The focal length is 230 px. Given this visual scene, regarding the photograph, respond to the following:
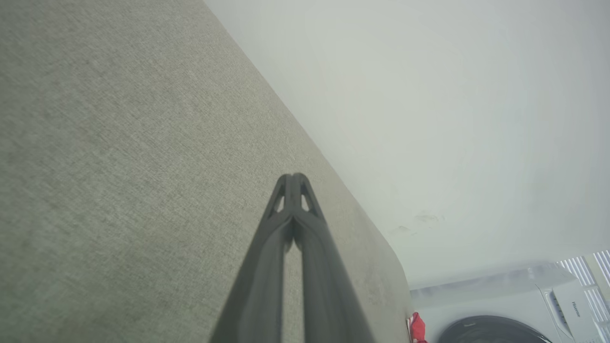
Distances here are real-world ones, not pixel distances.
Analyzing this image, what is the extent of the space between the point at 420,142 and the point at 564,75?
0.362 metres

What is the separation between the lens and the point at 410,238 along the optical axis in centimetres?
94.6

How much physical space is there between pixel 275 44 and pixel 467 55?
455 millimetres

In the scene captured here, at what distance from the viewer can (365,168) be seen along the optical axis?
0.761 meters

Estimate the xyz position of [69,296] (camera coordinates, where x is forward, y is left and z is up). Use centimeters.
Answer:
(11.2, 11.9, -6.8)

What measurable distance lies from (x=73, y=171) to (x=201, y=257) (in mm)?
97

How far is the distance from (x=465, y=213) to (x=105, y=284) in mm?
998

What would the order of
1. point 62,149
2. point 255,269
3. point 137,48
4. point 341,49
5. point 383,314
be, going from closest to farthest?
point 255,269 → point 62,149 → point 137,48 → point 383,314 → point 341,49

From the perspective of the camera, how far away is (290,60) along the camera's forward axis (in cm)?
58.7

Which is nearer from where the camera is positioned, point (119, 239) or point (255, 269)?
point (255, 269)

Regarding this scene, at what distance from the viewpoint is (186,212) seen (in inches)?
7.05

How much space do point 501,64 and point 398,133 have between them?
282 mm

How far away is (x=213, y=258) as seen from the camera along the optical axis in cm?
18.3

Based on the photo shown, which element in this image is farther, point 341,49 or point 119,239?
point 341,49

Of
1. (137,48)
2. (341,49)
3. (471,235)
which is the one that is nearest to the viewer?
(137,48)

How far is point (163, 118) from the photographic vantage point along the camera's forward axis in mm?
195

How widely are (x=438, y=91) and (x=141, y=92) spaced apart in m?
0.637

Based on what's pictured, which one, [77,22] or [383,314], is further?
[383,314]

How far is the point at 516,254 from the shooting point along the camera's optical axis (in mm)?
932

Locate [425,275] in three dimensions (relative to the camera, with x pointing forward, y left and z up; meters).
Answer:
(1.092, -0.571, -0.531)

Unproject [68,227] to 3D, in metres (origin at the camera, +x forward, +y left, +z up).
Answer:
(0.121, 0.127, -0.035)

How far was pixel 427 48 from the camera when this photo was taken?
540 millimetres

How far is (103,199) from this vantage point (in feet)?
0.456
